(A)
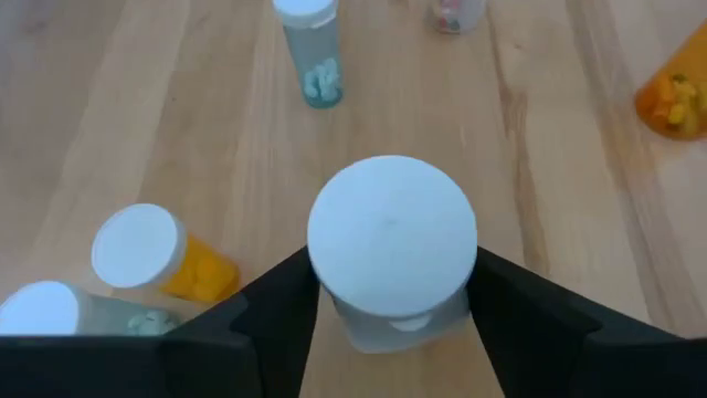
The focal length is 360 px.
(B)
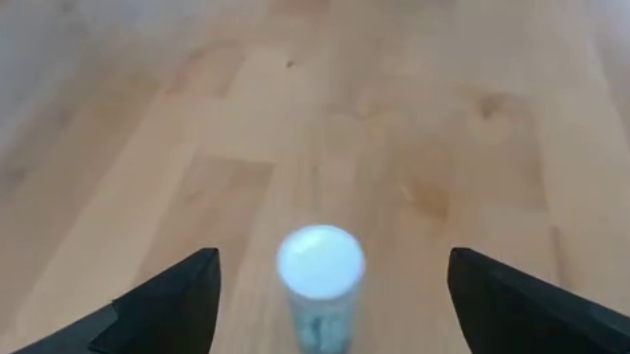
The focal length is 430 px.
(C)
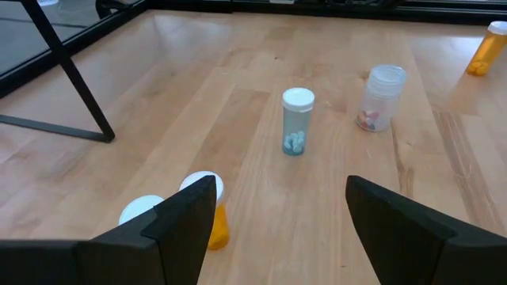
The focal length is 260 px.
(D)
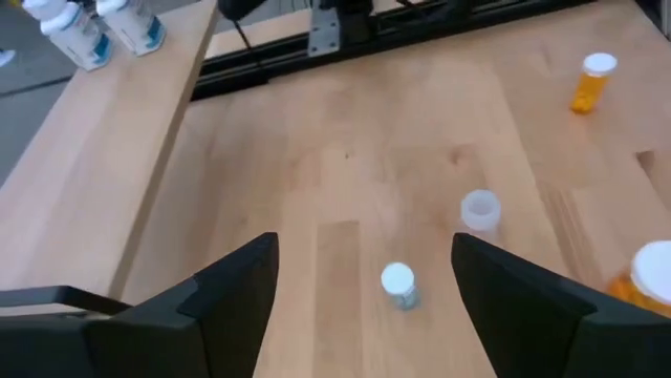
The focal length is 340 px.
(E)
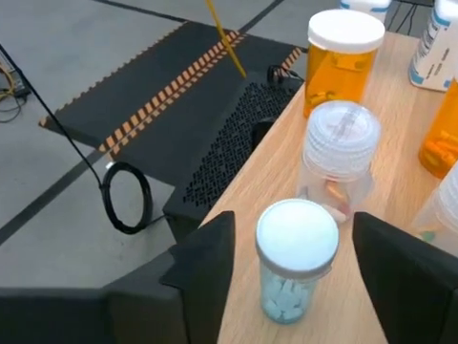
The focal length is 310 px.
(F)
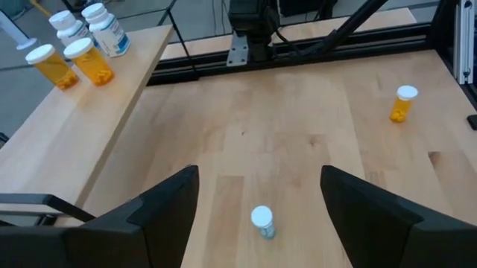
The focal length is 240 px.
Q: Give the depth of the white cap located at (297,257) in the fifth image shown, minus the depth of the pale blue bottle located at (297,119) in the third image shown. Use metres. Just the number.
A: -0.122
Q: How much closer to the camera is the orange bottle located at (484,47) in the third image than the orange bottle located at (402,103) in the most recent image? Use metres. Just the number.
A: 0.055
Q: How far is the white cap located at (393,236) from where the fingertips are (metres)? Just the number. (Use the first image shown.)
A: 0.031
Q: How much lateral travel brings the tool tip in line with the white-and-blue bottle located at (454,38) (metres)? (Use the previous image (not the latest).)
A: 0.124 to the right
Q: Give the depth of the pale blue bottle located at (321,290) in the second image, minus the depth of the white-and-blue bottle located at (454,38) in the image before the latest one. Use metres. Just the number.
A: -0.091
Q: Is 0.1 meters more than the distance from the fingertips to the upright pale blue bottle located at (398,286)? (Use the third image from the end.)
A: No.
